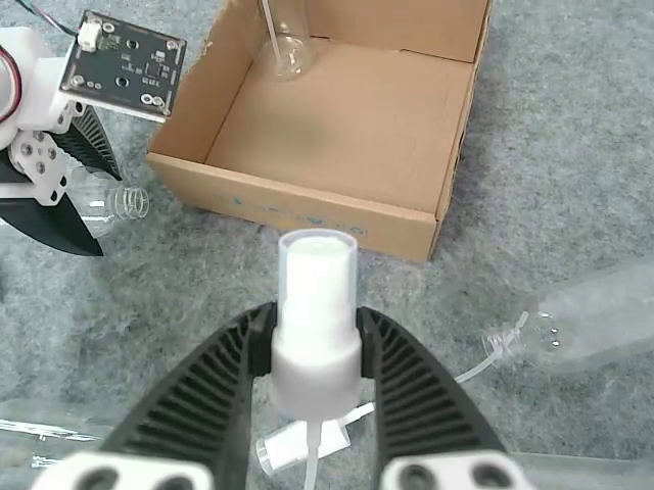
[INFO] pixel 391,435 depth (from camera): 0.088 metres
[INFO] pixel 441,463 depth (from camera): 0.076 metres
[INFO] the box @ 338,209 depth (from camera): 0.279 metres
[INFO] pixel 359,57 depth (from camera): 0.399 metres
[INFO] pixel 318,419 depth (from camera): 0.125 metres
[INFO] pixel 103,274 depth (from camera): 0.332 metres
